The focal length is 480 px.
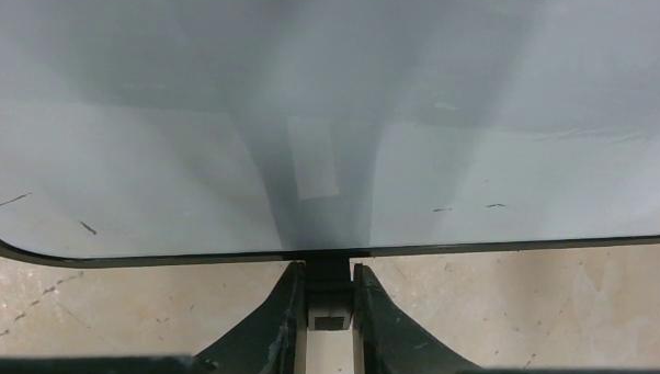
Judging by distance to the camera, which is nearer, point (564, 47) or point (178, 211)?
point (564, 47)

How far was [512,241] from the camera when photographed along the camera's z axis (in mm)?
138

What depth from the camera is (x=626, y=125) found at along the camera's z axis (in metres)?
0.10

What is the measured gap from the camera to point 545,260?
0.17m

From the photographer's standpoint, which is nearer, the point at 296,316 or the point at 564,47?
the point at 564,47

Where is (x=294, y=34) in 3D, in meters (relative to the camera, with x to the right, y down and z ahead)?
(-0.005, -0.021, 0.067)

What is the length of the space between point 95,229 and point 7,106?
0.140 feet

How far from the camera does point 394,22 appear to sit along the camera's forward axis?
67 mm

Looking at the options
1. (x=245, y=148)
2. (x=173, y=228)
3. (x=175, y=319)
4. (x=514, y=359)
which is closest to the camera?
(x=245, y=148)

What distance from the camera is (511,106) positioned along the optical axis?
0.285 ft

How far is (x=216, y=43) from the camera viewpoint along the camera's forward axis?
6.6cm

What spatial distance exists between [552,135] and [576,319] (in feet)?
0.37

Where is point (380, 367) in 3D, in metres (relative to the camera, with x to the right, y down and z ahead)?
(0.008, 0.029, 0.074)

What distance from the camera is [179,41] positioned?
0.213ft

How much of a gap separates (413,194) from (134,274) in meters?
0.09

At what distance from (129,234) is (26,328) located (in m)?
0.07

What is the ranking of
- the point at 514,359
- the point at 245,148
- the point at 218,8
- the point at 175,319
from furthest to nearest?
1. the point at 514,359
2. the point at 175,319
3. the point at 245,148
4. the point at 218,8

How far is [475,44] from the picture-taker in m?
0.07

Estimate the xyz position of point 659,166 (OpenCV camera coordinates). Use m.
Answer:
(0.078, -0.005, 0.112)

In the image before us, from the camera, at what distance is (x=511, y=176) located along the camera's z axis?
0.358ft

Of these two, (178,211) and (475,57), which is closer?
(475,57)

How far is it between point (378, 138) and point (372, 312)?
3.9 cm
